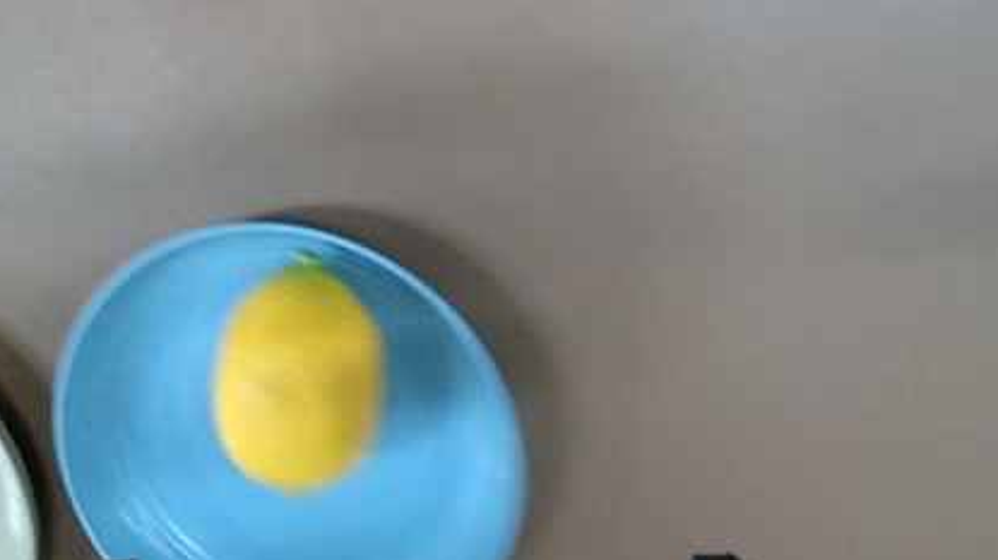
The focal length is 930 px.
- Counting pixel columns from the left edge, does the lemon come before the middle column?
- Yes.
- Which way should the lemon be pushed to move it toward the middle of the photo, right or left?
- Right.
